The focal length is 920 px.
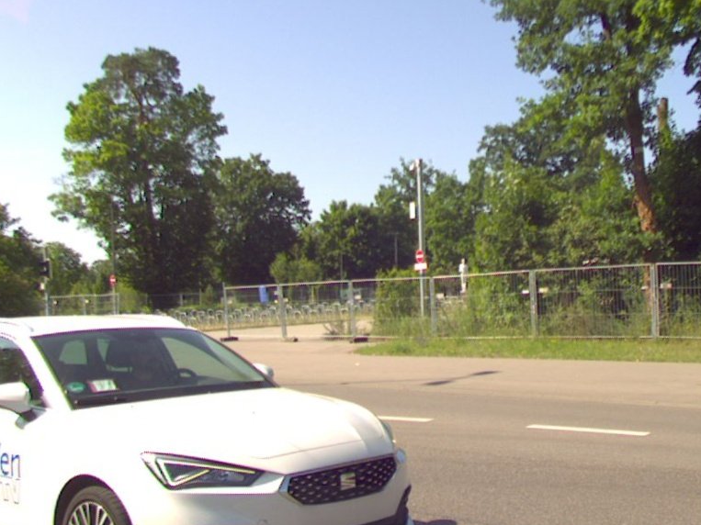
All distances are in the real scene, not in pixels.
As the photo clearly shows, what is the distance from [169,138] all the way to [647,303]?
59.8 m

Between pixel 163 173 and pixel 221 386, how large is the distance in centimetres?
6834

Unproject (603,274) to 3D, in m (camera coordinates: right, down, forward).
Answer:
(7.39, 0.35, 26.48)

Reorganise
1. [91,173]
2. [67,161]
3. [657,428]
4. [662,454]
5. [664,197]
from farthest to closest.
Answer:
[67,161], [91,173], [664,197], [657,428], [662,454]

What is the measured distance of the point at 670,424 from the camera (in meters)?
11.1

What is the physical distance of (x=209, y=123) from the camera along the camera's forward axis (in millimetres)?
74466

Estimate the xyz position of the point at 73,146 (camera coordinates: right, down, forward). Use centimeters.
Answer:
(-2256, -921, 7633)

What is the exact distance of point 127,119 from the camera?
7177 cm

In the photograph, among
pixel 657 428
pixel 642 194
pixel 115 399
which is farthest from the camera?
pixel 642 194

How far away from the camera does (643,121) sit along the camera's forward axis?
85.0ft

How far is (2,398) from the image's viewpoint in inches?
207

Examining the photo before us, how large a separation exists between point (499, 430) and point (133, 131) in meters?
64.1

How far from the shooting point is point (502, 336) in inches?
1009

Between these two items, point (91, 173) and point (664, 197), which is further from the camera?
point (91, 173)

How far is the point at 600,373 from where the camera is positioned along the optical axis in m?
17.6

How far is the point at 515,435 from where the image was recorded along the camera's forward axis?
10322 mm

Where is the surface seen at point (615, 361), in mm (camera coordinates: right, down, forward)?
(5752, 2081, 19641)

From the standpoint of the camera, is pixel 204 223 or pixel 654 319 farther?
pixel 204 223

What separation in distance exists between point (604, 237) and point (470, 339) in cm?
513

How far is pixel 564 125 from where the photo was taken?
25.2 meters

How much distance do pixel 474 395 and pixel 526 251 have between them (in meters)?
11.6

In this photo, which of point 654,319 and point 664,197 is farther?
point 664,197

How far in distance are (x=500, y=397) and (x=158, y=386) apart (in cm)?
1010
